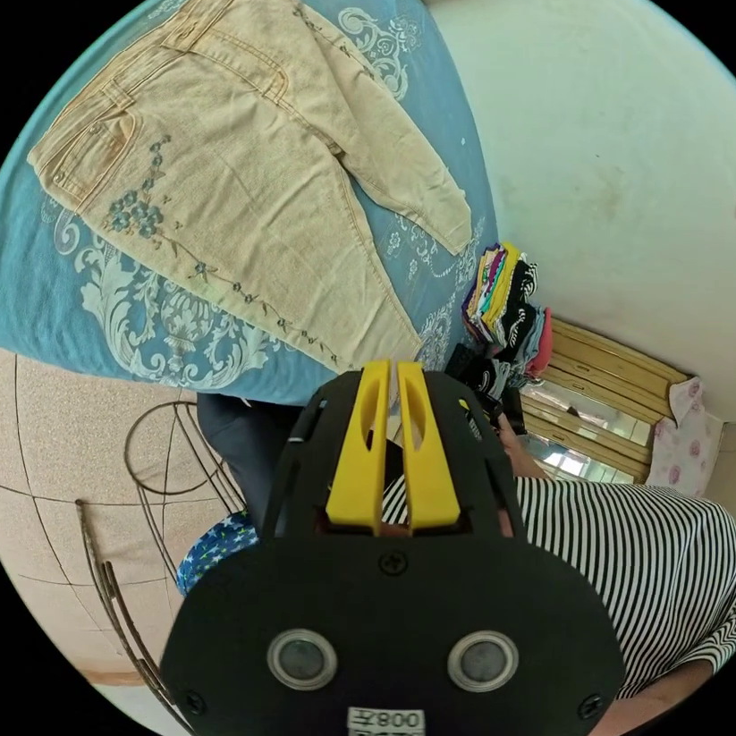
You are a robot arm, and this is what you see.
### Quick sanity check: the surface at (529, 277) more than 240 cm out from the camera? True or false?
false

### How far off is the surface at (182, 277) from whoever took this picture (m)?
0.270

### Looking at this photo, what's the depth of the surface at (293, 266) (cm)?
40.5

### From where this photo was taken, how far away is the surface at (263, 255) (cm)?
34.7

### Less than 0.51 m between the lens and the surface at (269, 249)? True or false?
true

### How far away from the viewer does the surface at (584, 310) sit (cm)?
134.8

